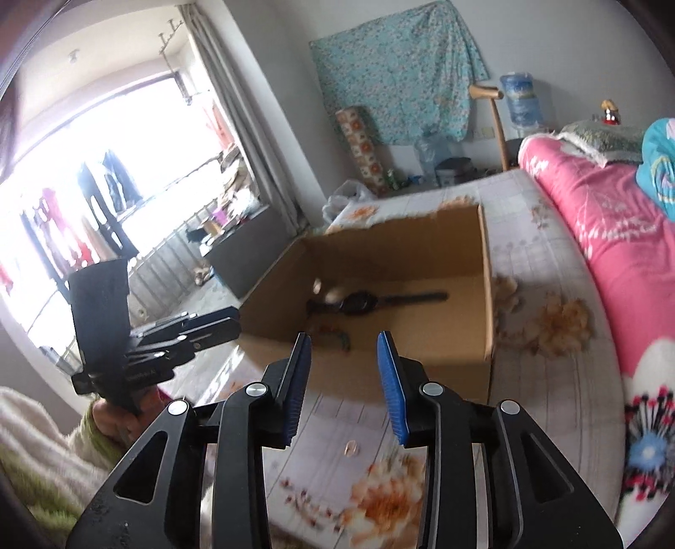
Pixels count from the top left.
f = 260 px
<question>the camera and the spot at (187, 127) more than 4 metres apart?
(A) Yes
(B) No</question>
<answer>B</answer>
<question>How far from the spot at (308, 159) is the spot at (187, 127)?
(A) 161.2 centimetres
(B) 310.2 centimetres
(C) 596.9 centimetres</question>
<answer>A</answer>
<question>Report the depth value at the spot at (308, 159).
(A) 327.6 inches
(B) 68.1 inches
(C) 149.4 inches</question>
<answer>B</answer>
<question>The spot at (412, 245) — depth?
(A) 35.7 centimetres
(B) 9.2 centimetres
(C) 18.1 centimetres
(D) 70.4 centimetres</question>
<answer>A</answer>
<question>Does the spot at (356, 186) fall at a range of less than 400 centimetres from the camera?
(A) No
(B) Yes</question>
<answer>B</answer>
